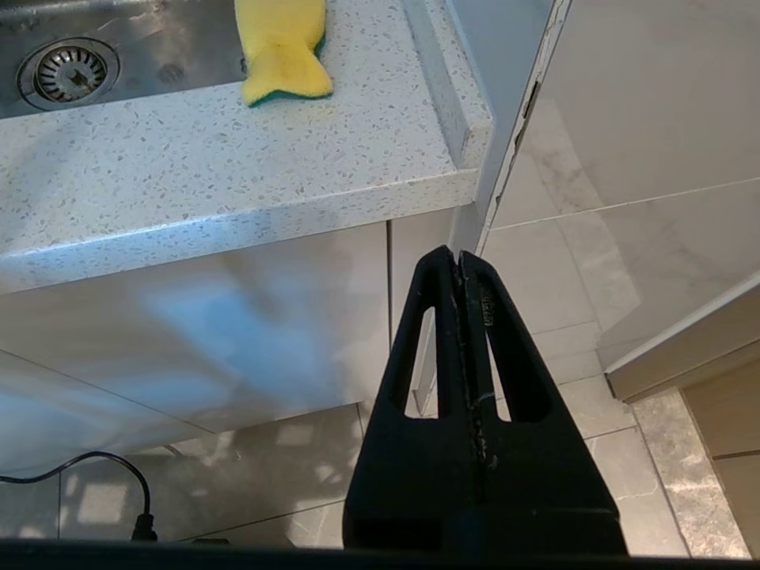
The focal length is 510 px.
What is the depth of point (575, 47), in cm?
21.6
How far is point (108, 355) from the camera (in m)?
0.504
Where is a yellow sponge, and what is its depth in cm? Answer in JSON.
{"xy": [282, 47], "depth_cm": 32.0}
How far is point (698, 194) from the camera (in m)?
0.379
